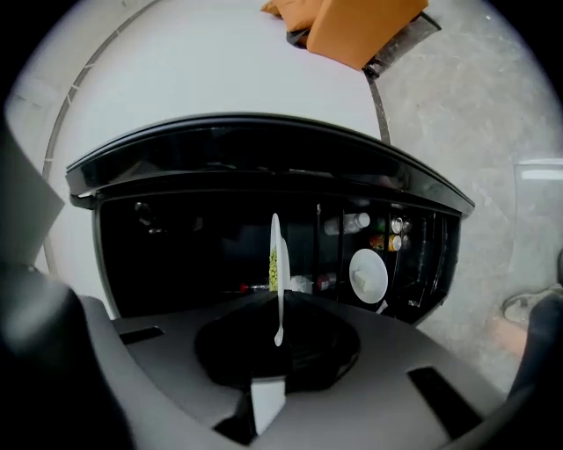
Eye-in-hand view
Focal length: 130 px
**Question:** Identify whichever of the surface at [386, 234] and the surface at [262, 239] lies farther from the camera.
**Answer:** The more distant is the surface at [262, 239].

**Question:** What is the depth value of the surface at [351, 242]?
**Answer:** 49.8 cm or so.

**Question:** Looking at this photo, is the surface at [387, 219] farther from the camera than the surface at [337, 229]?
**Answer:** No.

